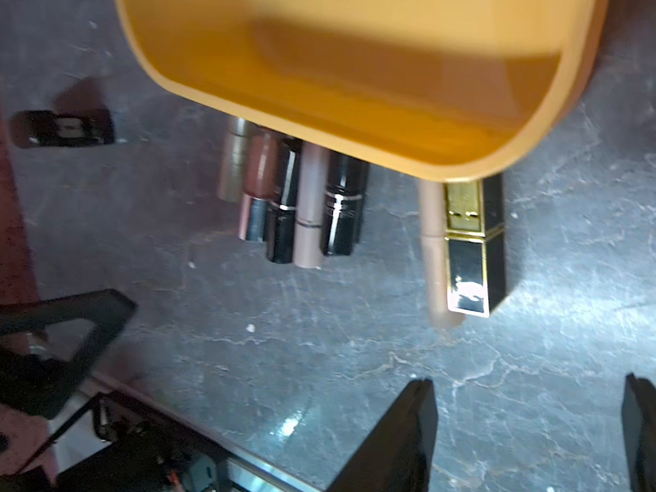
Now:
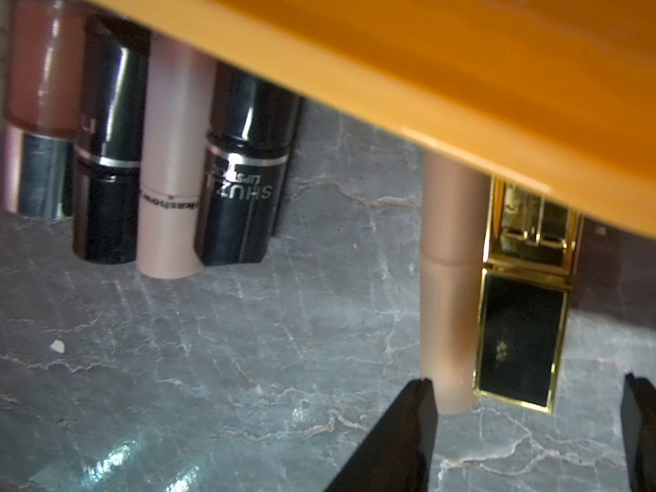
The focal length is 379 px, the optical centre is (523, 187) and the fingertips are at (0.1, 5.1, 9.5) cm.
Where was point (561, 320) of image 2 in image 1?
[484, 259]
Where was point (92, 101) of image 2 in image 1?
[279, 178]
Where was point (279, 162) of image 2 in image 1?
[357, 198]
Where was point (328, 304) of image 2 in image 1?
[385, 280]
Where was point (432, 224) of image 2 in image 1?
[423, 216]
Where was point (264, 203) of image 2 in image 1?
[350, 219]
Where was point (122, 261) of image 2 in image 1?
[286, 261]
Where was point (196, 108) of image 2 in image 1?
[321, 175]
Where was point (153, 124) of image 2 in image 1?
[303, 186]
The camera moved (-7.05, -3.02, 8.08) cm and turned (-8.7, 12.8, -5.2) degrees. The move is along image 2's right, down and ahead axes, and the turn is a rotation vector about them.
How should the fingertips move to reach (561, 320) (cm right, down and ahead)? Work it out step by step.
In image 1: (484, 259)
Lens distortion: small
With the camera's turn undone = (484, 259) rotated by (8.7, -12.8, 5.2) degrees = (392, 195)
Parallax in x = 392 − 561 = -169 px
Pixels from centre = 392 − 523 = -131 px
Depth = (focal length × move right − pixels from centre × move ahead) / parallax = (379 × (-7.05) − (-131) × 8.08) / (-169) = (-2671.95 − (-1058.48)) / (-169) = -1613.47 / (-169) = 9.5 cm
Right of the camera ≈ 0.9 cm
Down from the camera ≈ 3.1 cm
Offset = (right, down, depth) − fingertips = (0.9, 3.1, 9.5) − (0.1, 5.1, 9.5) = (0.8, -2.0, 0.0) cm
Between the fingers? maybe
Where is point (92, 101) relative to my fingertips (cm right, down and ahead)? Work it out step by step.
In image 1: (279, 178)
Lens distortion: small, but non-square pixels can throw off triangulation
Depth ≈ 11.2 cm
Right of the camera ≈ -12.8 cm
Down from the camera ≈ -2.4 cm
Offset = (right, down, depth) − fingertips = (-12.8, -2.4, 11.2) − (0.1, 5.1, 9.5) = (-12.9, -7.5, 1.7) cm
Between the fingers? no
